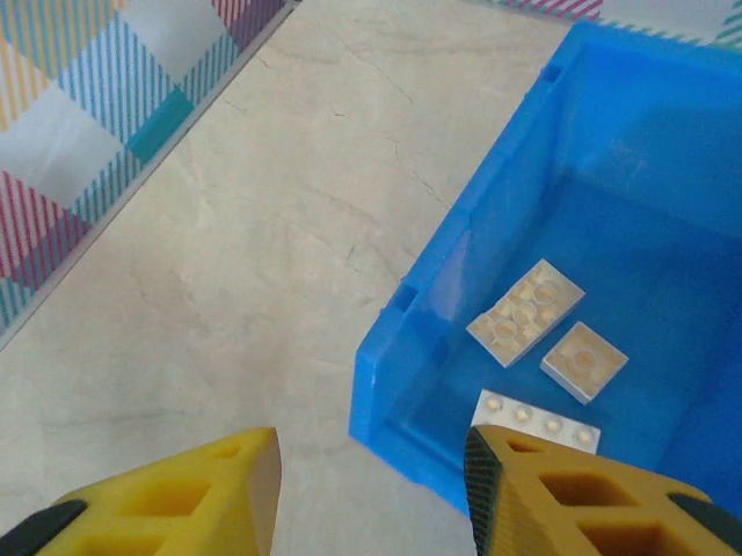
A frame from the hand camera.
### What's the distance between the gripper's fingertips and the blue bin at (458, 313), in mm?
172

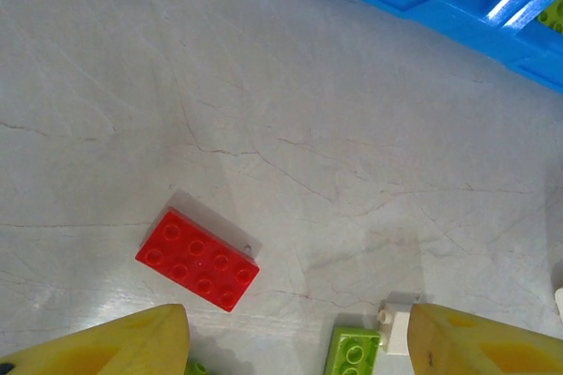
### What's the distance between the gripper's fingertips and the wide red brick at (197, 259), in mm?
128

